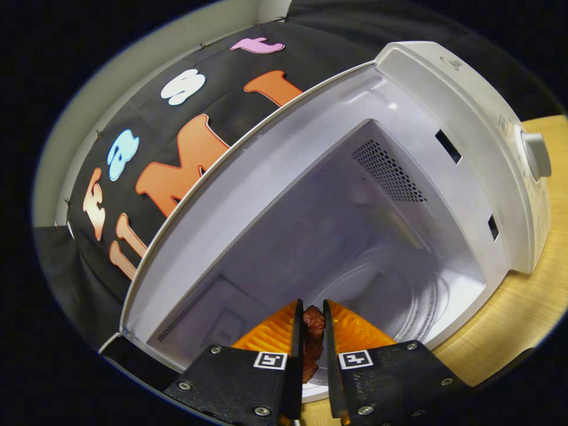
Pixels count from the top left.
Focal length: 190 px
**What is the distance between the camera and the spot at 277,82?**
477 mm.

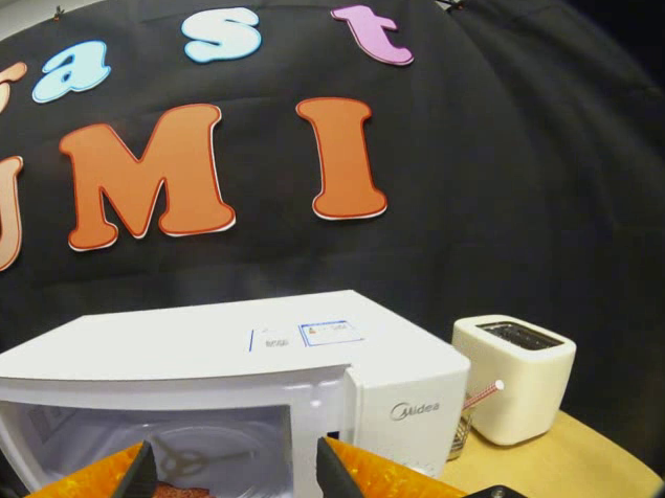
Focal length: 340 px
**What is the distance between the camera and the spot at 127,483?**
74 mm.

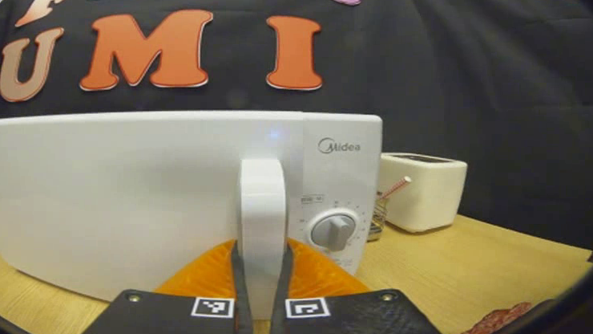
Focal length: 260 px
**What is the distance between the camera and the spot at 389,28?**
838 mm.

